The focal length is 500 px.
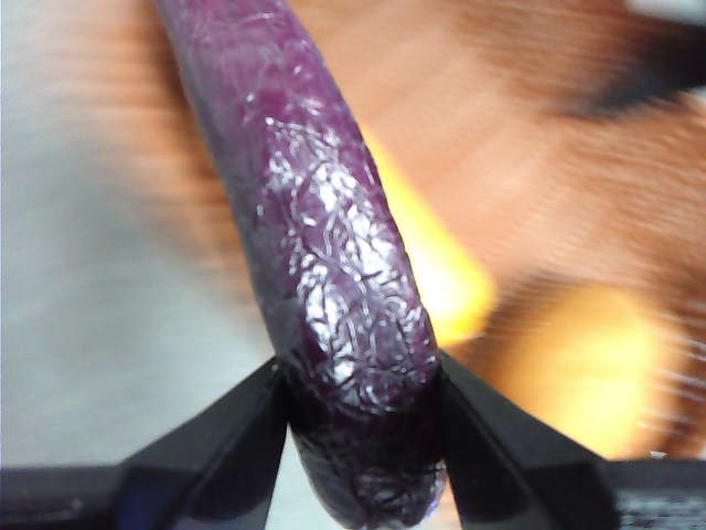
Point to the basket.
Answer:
(530, 145)

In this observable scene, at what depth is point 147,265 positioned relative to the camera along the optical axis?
13.71 inches

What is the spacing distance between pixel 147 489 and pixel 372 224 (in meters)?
0.07

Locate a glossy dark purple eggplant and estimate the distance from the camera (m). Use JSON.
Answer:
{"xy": [332, 277], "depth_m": 0.104}

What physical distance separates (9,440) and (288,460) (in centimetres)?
16.4

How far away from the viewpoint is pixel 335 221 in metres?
0.10

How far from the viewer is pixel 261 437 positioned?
0.336ft

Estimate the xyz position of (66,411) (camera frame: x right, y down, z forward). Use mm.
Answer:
(-178, 88, 305)

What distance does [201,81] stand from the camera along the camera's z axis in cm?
10.9

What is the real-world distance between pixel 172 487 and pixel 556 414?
0.688 feet

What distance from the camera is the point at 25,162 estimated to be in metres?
0.35

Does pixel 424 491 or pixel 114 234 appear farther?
pixel 114 234

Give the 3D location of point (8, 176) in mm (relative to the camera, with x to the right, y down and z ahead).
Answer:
(-244, -62, 347)

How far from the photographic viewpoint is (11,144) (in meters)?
0.36

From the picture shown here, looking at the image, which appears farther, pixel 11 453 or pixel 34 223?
pixel 34 223

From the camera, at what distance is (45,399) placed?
11.98 inches

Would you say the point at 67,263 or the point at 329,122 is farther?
the point at 67,263

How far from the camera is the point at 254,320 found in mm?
353
